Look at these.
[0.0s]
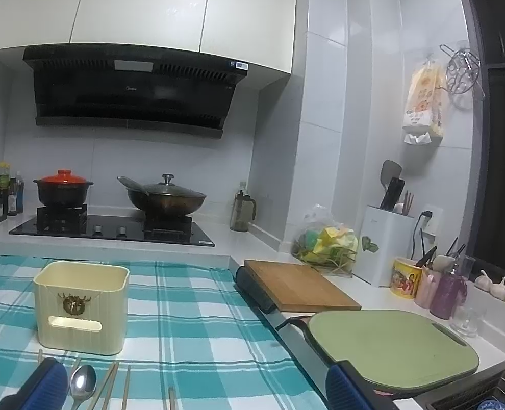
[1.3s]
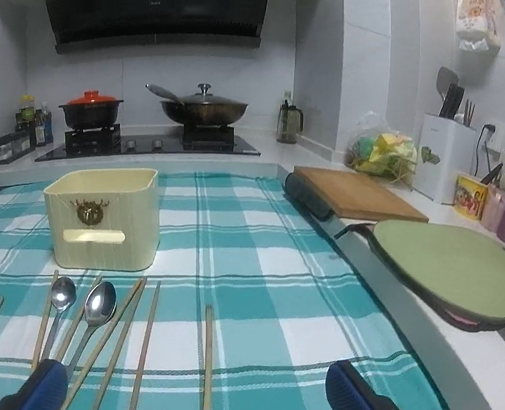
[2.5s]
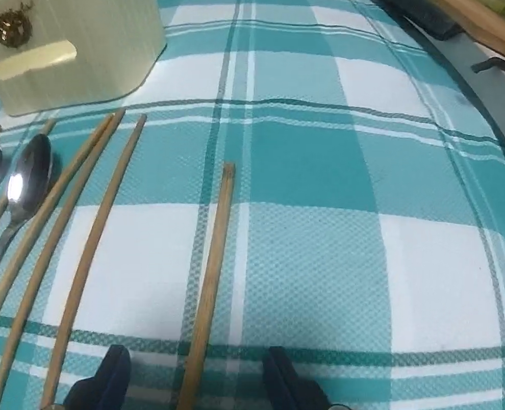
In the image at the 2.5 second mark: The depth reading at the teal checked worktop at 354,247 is 15 cm.
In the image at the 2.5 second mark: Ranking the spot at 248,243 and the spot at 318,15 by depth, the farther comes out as the spot at 318,15.
